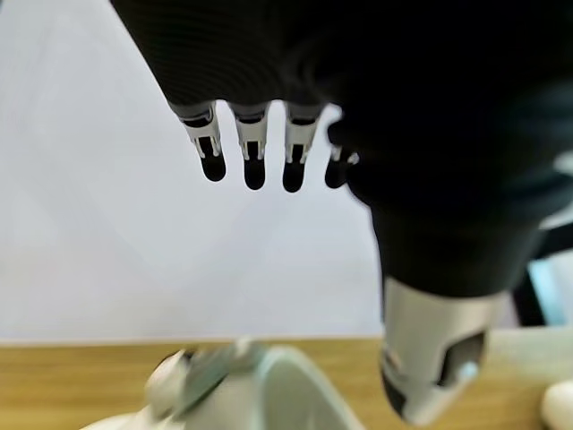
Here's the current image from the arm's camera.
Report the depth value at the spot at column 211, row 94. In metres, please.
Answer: Estimated at 0.087 metres.
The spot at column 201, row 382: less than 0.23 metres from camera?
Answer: yep
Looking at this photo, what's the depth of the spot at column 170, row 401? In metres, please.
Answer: I'd say 0.131 metres.
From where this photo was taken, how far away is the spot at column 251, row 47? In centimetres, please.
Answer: Roughly 6.3 centimetres.
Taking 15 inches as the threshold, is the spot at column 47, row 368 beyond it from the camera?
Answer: nope
